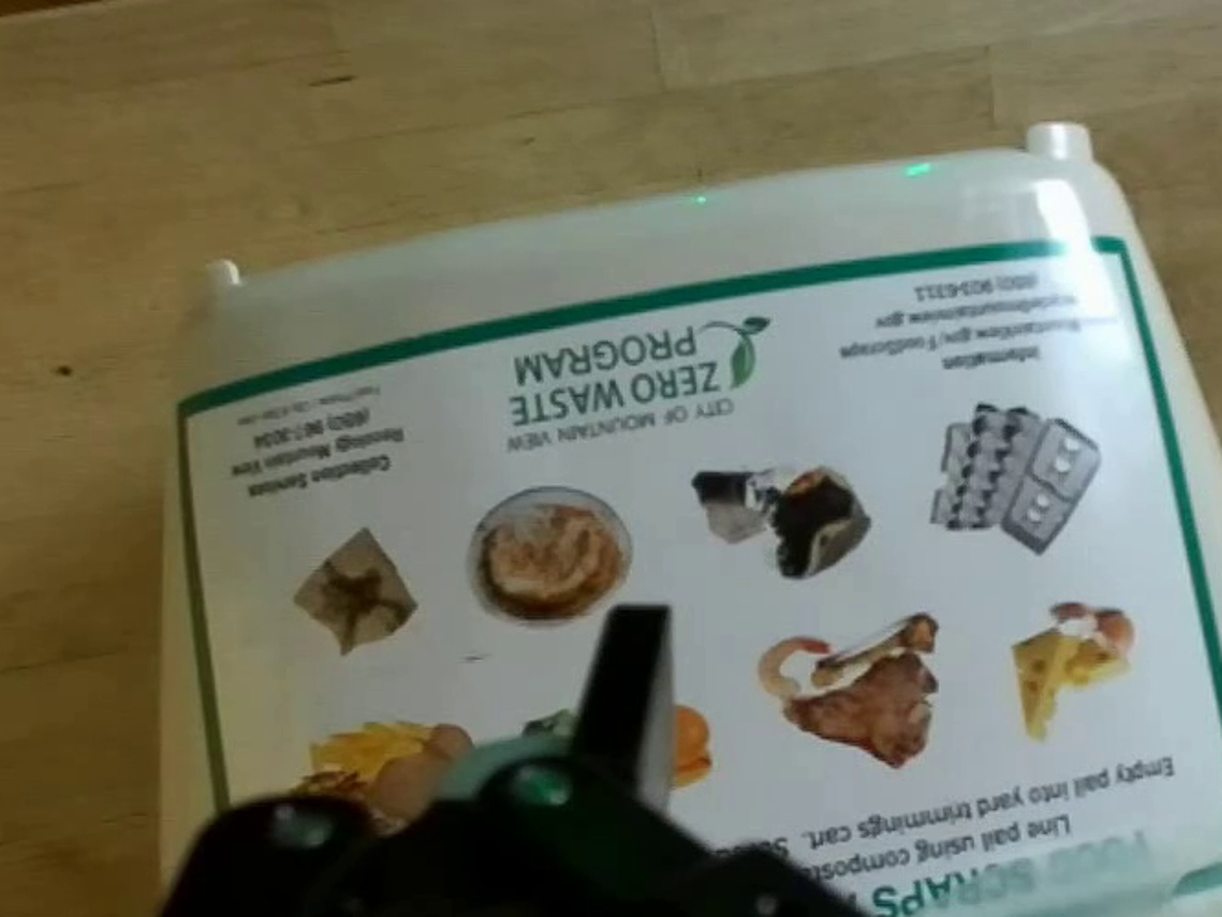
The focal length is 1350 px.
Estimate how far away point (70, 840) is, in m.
0.445
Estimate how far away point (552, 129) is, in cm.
38.0
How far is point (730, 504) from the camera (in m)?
0.242
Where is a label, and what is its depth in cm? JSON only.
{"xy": [842, 452], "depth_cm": 24.3}
